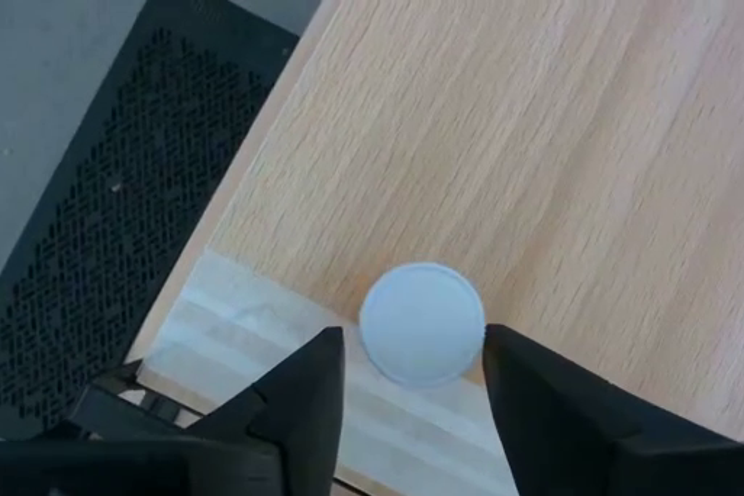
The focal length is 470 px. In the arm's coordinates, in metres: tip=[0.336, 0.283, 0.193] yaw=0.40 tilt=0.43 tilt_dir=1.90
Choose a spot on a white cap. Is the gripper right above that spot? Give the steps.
White cap: pixel (421, 313)
Where the gripper would land: (413, 347)
Error right in the image ≈ 0.000 m
Error up in the image ≈ 0.008 m
Image right, in the arm's axes = (cos(yaw), sin(yaw)) = (cos(0.40), sin(0.40)) = (0.921, 0.389)
Image up, in the arm's axes = (-sin(yaw), cos(yaw)) = (-0.389, 0.921)
Move = error right × image right + error up × image up = 0.000 × (0.921, 0.389) + 0.008 × (-0.389, 0.921) = (-0.003, 0.007) m
Goal = tip + move = (0.336, 0.283) + (-0.003, 0.007) = (0.333, 0.290) m
Distance to move = √((-0.003)² + 0.007²) = 0.008 m
Lined up (within 0.02 m)? 0.008 < 0.02, so yes
